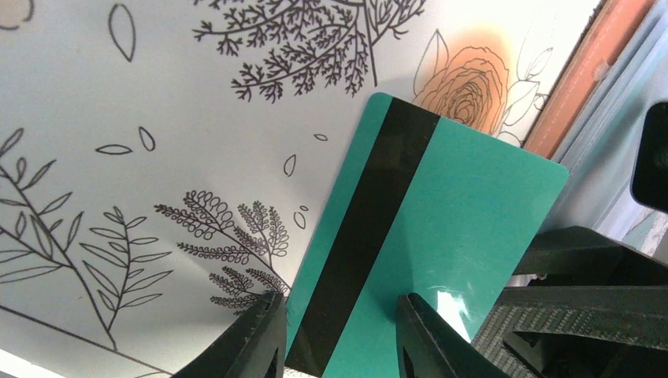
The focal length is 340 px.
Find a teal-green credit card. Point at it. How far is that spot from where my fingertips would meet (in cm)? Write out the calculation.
Where the fingertips would meet: pixel (342, 311), depth: about 9.5 cm
Teal-green credit card: pixel (443, 196), depth: about 9.0 cm
Forward = object depth - fingertip depth = 9.0 - 9.5 = -0.5 cm
Right of the fingertips: about 2.7 cm
Down from the fingertips: about -3.2 cm
Straight-line distance = sqrt(forward^2 + right^2 + down^2) = sqrt((-0.5)^2 + 2.7^2 + (-3.2)^2) = 4.2 cm
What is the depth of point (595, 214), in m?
0.164
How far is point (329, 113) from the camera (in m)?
0.079
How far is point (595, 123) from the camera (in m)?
0.125
